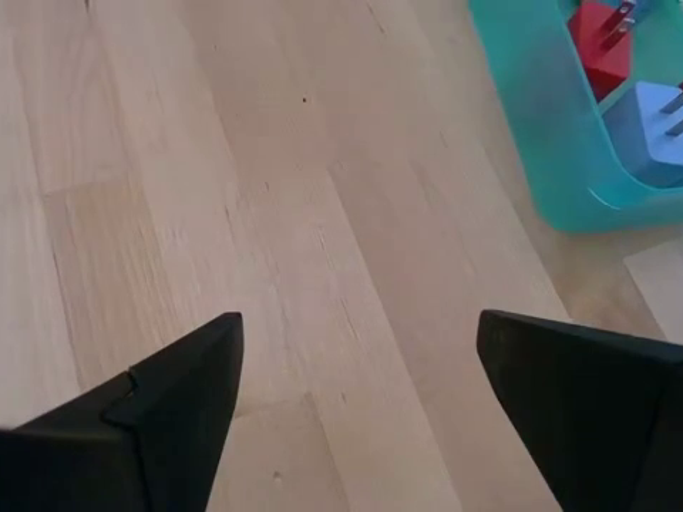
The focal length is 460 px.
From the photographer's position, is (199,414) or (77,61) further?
(77,61)

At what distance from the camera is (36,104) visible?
23.4 cm

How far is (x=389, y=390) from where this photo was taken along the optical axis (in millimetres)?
217

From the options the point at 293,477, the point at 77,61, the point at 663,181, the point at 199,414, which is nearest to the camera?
the point at 199,414

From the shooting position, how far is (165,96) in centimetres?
24.8

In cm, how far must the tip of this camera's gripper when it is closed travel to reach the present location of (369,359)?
11.5

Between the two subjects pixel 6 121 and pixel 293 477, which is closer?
pixel 293 477

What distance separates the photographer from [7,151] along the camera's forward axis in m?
0.223

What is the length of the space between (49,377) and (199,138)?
135 millimetres

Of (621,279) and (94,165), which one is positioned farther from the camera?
(621,279)

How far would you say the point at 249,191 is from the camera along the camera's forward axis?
0.238 meters

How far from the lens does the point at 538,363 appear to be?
84mm

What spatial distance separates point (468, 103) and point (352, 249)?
0.122 meters

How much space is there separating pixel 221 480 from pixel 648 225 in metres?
0.259

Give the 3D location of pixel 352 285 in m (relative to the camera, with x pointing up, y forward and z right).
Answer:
(-0.014, 0.231, 0.005)

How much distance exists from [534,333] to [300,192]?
17.4cm

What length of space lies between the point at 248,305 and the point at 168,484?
154mm

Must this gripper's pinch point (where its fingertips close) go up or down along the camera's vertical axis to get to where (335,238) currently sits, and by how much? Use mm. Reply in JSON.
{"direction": "up", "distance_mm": 27}

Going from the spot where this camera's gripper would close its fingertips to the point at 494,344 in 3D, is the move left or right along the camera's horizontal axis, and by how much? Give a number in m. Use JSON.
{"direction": "right", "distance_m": 0.027}

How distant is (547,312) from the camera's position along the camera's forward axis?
24.4 centimetres

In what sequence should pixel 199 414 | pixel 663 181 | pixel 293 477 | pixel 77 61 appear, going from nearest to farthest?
pixel 199 414, pixel 293 477, pixel 663 181, pixel 77 61

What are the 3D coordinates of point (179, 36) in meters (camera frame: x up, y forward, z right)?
(0.127, 0.262, -0.094)

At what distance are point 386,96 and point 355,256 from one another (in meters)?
0.103

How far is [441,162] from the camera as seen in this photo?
264 mm

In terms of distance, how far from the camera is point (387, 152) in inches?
10.24

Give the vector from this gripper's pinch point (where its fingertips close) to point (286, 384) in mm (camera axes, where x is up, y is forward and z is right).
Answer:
(-40, 101, -32)

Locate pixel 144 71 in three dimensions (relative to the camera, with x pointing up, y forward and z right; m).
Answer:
(0.102, 0.251, -0.109)
